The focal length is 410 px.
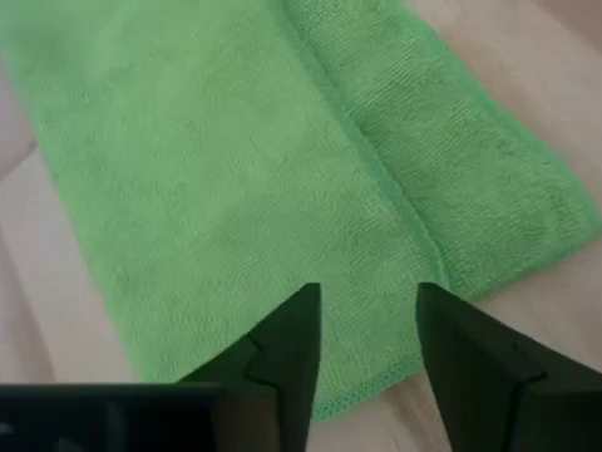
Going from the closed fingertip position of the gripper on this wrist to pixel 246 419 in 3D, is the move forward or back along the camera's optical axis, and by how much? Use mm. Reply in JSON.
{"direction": "back", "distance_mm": 64}

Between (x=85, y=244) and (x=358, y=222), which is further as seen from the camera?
(x=85, y=244)

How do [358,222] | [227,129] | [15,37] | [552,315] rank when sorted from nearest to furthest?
1. [552,315]
2. [358,222]
3. [227,129]
4. [15,37]

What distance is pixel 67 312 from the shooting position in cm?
19.1

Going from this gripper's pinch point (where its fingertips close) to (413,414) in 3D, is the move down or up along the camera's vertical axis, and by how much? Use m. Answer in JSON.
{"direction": "down", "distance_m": 0.044}

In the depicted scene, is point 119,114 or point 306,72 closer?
point 306,72

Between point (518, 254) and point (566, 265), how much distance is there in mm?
15

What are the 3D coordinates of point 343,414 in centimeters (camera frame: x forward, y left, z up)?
(14.1, -1.5, -6.6)

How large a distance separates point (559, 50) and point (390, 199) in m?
0.078

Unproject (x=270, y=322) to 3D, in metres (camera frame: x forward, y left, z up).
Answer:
(0.081, 0.006, -0.019)

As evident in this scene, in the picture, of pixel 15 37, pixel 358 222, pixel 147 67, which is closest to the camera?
pixel 358 222

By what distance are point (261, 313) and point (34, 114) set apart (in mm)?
162

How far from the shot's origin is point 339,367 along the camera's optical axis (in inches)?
5.50

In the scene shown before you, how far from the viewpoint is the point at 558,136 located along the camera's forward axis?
129mm

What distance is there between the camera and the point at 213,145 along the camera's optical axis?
177 mm

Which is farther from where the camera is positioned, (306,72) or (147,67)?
(147,67)

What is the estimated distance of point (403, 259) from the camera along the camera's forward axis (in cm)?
13.8

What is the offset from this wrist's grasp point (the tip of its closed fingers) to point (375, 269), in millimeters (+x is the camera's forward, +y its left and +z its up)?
(34, -5, 4)

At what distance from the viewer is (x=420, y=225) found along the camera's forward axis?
5.47 inches

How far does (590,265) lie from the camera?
0.394 feet

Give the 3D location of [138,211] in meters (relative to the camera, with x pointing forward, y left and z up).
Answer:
(0.186, 0.071, 0.006)

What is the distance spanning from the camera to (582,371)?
2.33 inches

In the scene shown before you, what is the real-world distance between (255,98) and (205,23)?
0.048 meters

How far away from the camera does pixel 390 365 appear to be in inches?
5.30

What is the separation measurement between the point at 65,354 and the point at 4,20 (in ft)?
0.608

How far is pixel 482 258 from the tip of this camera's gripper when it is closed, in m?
0.046

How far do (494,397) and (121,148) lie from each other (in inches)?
7.28
